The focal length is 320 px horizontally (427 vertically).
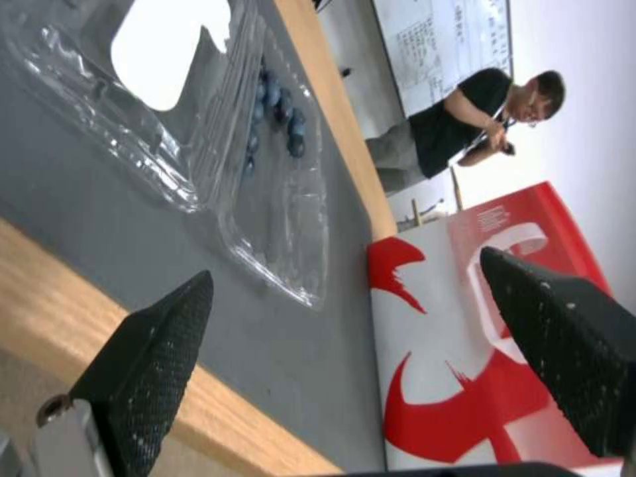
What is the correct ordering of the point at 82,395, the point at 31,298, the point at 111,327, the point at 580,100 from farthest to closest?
1. the point at 580,100
2. the point at 111,327
3. the point at 31,298
4. the point at 82,395

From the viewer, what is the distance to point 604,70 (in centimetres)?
249.9

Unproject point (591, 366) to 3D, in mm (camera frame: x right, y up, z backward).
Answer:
(60, -20, -69)

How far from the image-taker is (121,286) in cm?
14.9

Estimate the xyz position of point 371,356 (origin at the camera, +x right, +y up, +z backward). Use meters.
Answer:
(0.079, -0.124, -0.468)

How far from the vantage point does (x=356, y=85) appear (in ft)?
10.119

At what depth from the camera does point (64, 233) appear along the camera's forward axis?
131 mm

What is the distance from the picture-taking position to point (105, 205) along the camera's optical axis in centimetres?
15.0

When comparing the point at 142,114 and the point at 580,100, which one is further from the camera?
the point at 580,100

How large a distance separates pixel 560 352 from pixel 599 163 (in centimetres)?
370.6

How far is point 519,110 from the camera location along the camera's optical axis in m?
1.912

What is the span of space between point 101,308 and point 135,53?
0.322ft

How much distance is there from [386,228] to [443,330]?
40.8 cm

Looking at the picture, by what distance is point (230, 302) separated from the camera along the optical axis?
216 millimetres

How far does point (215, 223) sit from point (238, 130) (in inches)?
3.02

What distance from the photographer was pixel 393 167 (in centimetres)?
212.4

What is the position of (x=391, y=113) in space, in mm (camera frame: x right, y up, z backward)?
(743, 969, -3209)

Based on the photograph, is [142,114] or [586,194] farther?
[586,194]

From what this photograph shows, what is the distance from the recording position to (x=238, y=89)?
0.282 meters

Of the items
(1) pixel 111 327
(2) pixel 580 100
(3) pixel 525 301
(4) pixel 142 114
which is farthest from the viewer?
(2) pixel 580 100

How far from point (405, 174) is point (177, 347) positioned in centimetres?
216.6

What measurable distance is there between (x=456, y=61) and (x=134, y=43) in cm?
295.2

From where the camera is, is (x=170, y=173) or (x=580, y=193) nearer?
(x=170, y=173)
